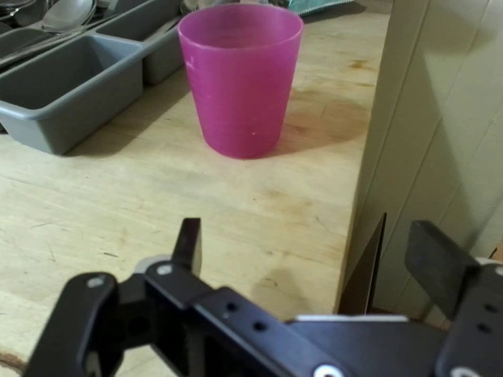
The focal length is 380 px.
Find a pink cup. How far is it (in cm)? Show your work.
Location: (241, 88)
Edge pixels: (185, 66), (291, 87)
Size in pixels = √((291 − 185)² + (87 − 66)²) = 108 px
True size ≈ 6.8 cm
Distance = focal length × true size / size in pixels = 380 × 6.8 / 108 = 23.9 cm
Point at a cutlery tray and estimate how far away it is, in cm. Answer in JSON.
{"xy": [96, 112], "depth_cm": 28.8}
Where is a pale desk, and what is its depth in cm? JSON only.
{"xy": [50, 209], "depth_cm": 23.9}
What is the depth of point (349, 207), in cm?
23.8
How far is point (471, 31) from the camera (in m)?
0.609
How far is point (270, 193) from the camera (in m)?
0.247
